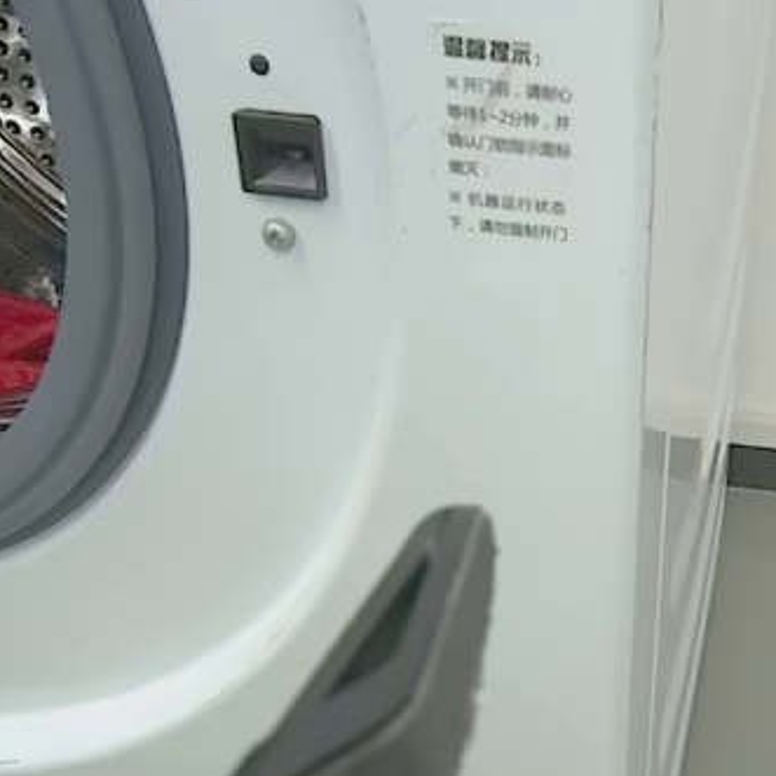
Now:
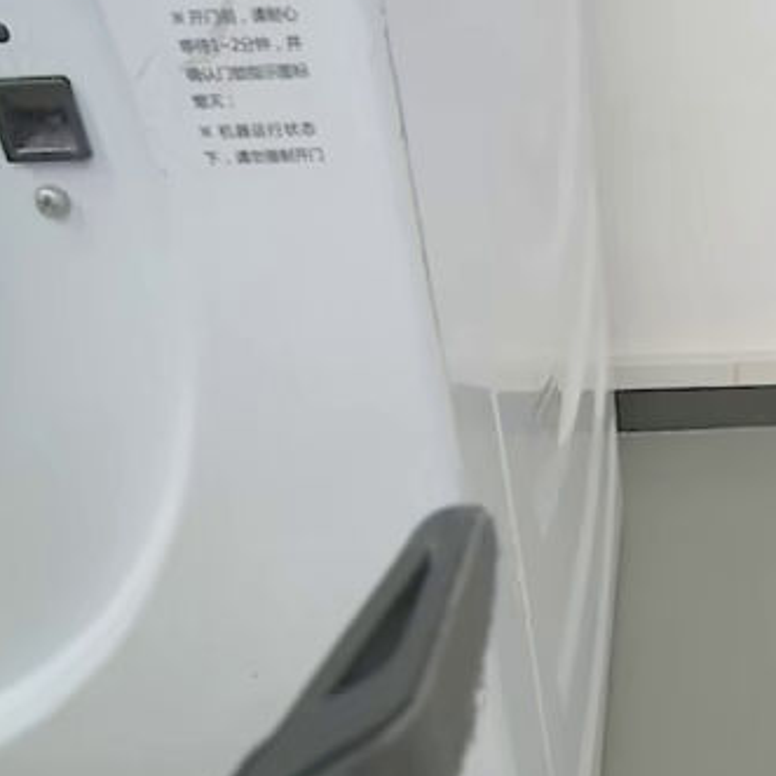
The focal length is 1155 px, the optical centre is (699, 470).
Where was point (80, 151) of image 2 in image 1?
[317, 190]
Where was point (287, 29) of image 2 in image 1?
[558, 109]
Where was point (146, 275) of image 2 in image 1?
[357, 320]
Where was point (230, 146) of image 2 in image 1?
[477, 214]
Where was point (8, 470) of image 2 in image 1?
[176, 483]
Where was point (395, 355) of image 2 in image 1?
[595, 438]
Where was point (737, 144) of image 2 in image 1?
out of view
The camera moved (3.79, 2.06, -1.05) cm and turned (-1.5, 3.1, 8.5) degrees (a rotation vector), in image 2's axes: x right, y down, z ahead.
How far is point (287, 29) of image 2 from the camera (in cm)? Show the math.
In image 1: (558, 109)
Lens distortion: small
With the camera's turn undone = (558, 109) rotated by (1.5, -3.1, -8.5) degrees = (438, 102)
Disparity in x = 438 − 287 = 151 px
Pixels from centre = 438 − 699 = -261 px
Depth = (focal length × move right − pixels from centre × move ahead) / disparity = (1155 × 3.79 − (-261) × (-1.05)) / 151 = (4377.45 − 274.05) / 151 = 4103.4 / 151 = 27.2 cm
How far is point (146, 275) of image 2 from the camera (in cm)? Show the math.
In image 1: (357, 320)
Lens distortion: small
With the camera's turn undone = (357, 320) rotated by (1.5, -3.1, -8.5) degrees = (266, 344)
Disparity in x = 266 − 146 = 120 px
Pixels from centre = 266 − 699 = -433 px
Depth = (focal length × move right − pixels from centre × move ahead) / disparity = (1155 × 3.79 − (-433) × (-1.05)) / 120 = (4377.45 − 454.65) / 120 = 3922.8 / 120 = 32.7 cm
